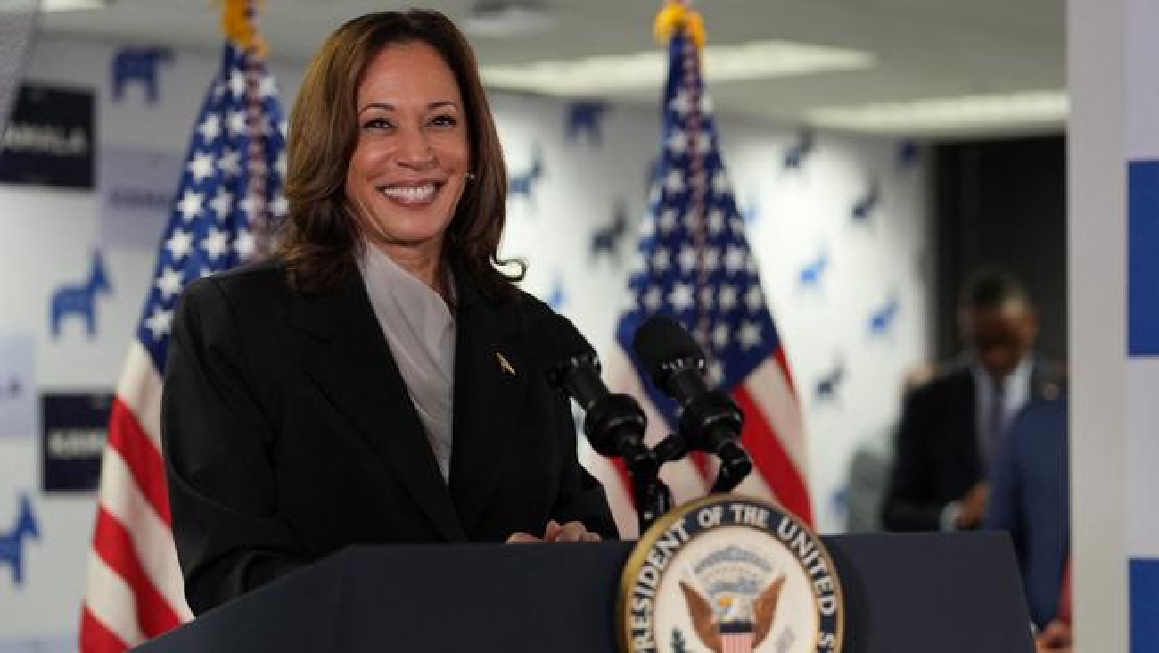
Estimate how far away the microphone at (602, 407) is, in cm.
283.1
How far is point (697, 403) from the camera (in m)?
2.876
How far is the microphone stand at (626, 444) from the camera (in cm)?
280.6
